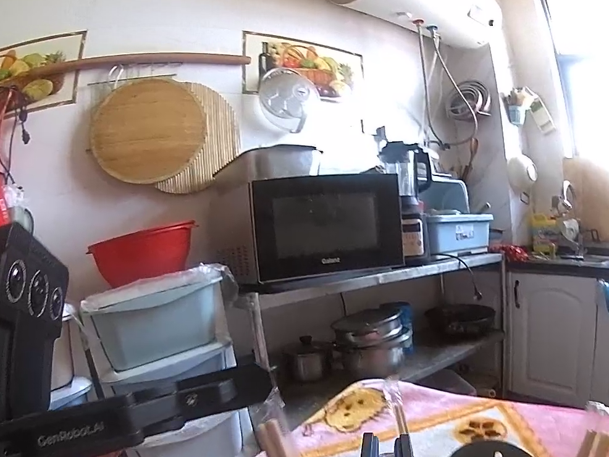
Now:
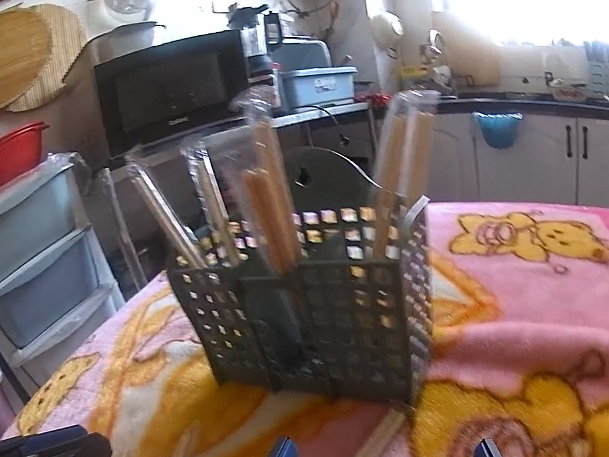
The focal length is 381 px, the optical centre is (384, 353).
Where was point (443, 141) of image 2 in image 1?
[567, 304]
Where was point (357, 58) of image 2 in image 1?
[494, 202]
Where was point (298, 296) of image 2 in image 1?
out of view
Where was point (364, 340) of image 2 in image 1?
out of view
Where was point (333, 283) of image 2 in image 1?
out of view
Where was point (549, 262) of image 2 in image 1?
out of view
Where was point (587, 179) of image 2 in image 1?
out of view
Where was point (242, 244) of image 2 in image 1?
out of view
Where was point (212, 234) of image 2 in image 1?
out of view
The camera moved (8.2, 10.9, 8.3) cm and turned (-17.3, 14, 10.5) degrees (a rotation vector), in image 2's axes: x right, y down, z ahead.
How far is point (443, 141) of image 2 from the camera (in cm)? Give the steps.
In image 1: (567, 304)
Lens distortion: too large to triangulate
Depth ~ 137.1 cm
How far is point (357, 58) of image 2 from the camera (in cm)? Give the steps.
In image 1: (494, 202)
Lens distortion: too large to triangulate
Depth ~ 147.3 cm
